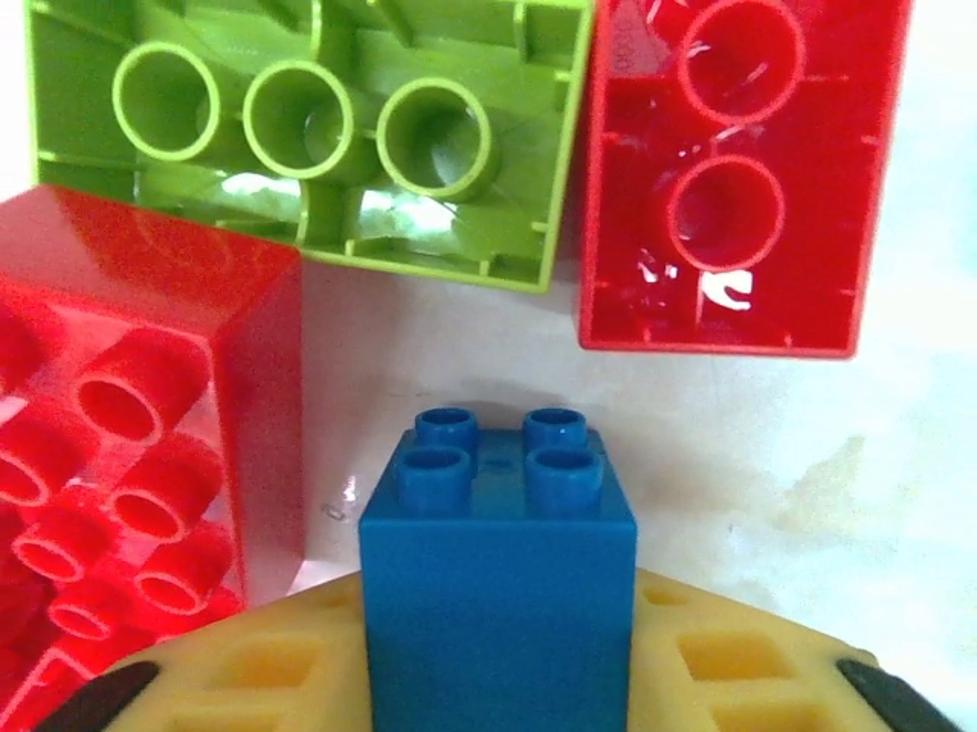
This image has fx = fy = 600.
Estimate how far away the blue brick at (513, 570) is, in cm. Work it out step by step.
Physical size ~ 3.1 cm
Edge pixels: (364, 570), (634, 570)
Size in pixels = 634 - 364 = 270 px
Depth = focal length * physical size / size in pixels = 600 * 3.1 / 270 = 6.9 cm
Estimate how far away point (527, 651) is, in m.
0.070
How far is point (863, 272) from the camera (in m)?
0.065
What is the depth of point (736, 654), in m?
0.070
